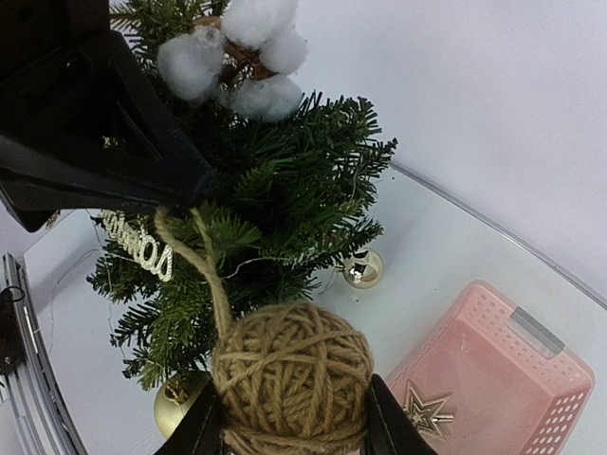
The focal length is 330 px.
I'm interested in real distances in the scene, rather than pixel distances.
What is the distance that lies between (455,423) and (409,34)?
52.8cm

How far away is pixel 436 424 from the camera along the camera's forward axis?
0.316 meters

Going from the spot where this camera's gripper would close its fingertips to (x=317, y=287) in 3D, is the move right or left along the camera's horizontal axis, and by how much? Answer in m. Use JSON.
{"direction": "right", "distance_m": 0.029}

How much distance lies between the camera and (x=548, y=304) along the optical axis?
0.381 meters

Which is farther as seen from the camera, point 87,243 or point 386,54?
point 87,243

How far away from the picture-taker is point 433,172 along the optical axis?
21.65 inches

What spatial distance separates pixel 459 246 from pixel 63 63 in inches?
20.33

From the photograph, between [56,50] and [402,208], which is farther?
[402,208]

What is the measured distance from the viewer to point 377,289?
1.462ft

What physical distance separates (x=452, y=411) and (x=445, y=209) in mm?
323

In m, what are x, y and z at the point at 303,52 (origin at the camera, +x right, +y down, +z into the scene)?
(0.004, -0.093, 0.155)

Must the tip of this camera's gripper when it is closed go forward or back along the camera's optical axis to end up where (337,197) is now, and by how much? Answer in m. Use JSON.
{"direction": "forward", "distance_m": 0.070}

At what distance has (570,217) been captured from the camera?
14.55 inches

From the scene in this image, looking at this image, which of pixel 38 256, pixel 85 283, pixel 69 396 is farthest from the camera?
pixel 38 256

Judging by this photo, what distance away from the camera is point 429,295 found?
1.404 feet

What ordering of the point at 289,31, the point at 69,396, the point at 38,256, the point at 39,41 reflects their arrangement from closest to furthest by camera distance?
the point at 39,41 < the point at 289,31 < the point at 69,396 < the point at 38,256

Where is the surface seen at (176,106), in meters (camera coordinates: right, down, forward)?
(-0.063, -0.063, 0.154)

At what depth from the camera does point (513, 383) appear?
326 mm

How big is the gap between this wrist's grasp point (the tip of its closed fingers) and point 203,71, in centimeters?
13.7

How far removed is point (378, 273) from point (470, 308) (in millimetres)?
134

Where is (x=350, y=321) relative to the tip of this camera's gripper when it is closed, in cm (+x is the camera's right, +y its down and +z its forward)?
(7.2, 7.4, 32.9)

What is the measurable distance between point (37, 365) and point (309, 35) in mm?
784

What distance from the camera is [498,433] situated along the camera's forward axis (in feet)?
0.959

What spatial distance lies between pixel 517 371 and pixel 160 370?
1.385ft

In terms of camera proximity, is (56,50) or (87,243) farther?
(87,243)

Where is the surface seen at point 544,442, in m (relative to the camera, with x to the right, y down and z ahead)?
(0.281, 0.243, 0.238)

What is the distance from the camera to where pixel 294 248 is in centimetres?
16.0
